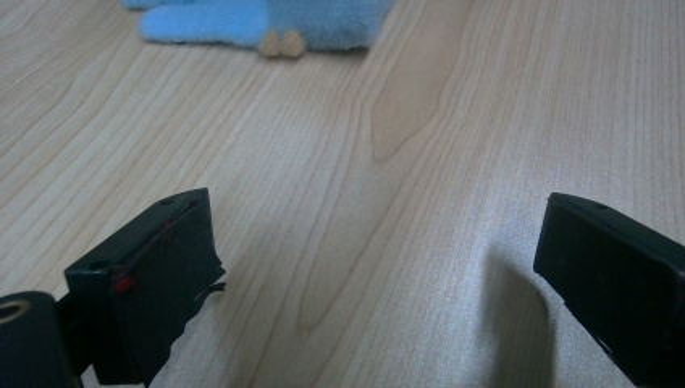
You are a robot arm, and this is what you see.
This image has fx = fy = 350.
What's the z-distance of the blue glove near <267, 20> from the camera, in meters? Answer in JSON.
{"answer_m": 0.141}
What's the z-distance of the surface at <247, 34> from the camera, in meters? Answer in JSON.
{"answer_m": 0.143}
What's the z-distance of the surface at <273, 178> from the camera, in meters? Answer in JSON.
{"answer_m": 0.118}
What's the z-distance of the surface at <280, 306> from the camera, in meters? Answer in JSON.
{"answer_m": 0.098}
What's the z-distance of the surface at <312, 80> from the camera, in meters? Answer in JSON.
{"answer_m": 0.140}
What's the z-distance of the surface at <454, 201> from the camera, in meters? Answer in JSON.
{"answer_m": 0.112}
